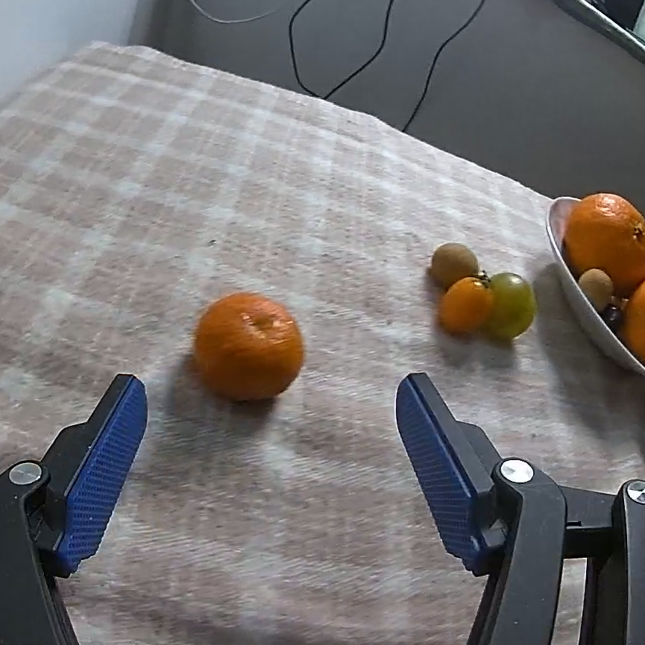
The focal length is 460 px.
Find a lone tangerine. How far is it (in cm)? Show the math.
Location: (250, 346)
Opposite edges: (192, 347), (304, 347)
Span in pixels = 304 - 192 = 112 px
Real span ≈ 3.9 cm
Distance from the camera = focal length · real span / span in pixels = 460 · 3.9 / 112 = 16.0 cm
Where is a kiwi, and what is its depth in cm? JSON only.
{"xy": [452, 264], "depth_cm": 23.2}
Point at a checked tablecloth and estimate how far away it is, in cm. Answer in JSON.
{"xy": [60, 184], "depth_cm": 21.4}
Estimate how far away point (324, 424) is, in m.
0.17
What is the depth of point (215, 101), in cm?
30.9
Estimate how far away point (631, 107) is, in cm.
53.7
